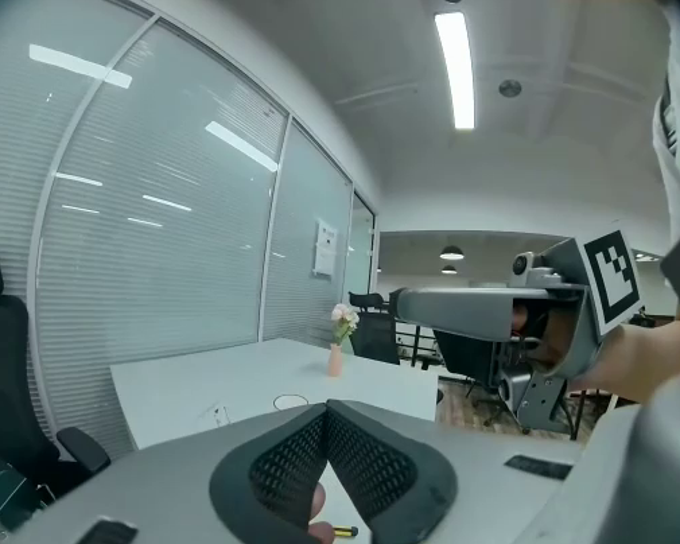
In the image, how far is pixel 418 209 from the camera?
2.983 m

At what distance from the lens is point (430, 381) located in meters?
0.760

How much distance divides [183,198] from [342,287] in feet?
5.374

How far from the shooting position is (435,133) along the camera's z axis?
2735mm

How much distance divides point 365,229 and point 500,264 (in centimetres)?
499.5

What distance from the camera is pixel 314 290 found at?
5.618ft

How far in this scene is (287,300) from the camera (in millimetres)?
1414

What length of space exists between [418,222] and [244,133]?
100.67 inches

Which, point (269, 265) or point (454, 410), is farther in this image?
point (454, 410)

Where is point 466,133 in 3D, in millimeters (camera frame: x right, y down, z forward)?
(1999, -2249, 2700)

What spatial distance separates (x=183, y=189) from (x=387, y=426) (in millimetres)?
1118

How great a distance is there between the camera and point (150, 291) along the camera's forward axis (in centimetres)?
65.1

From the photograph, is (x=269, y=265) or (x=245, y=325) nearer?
(x=245, y=325)

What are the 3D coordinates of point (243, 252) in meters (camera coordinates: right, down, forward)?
(-0.547, -0.120, 1.090)

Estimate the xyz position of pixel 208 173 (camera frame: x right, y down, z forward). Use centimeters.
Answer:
(-65.1, -51.6, 87.8)

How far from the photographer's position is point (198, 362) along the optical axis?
685 millimetres

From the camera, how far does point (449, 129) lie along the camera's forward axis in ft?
8.498

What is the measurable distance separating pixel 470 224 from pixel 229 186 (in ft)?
9.431

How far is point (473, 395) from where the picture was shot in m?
1.972

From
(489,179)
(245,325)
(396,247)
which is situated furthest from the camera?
(396,247)

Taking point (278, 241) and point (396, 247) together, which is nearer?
point (278, 241)

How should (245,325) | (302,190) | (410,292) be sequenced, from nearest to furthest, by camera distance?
1. (410,292)
2. (245,325)
3. (302,190)

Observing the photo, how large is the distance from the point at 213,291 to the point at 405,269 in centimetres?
585.4
